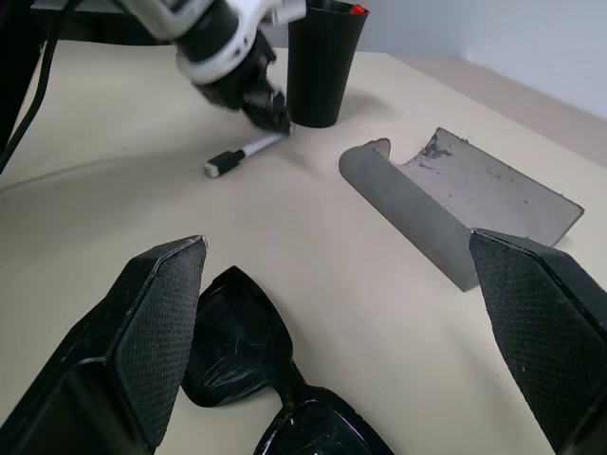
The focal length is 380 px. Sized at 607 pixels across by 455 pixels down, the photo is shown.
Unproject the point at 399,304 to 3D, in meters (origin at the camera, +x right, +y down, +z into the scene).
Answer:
(0.063, 0.049, 0.233)

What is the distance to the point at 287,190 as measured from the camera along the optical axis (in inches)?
12.64

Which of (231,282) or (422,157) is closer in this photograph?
(231,282)

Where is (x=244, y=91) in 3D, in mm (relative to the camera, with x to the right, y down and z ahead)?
(-44, -109, 300)

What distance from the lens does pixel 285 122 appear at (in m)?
0.350

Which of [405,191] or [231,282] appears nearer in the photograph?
[231,282]

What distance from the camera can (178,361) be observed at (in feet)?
0.258

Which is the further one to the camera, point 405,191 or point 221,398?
point 405,191

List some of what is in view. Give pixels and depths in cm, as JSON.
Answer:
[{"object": "white marker", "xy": [241, 154], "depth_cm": 34.0}]

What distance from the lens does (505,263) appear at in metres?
0.084

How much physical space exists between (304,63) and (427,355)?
0.294 m

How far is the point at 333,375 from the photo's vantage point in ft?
0.627

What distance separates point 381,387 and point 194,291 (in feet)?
0.439

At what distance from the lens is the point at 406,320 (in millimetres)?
223

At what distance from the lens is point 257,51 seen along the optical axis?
0.283 meters

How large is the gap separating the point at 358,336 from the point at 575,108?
0.653 meters

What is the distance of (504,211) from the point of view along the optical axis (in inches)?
12.13

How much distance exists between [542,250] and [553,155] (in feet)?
1.515
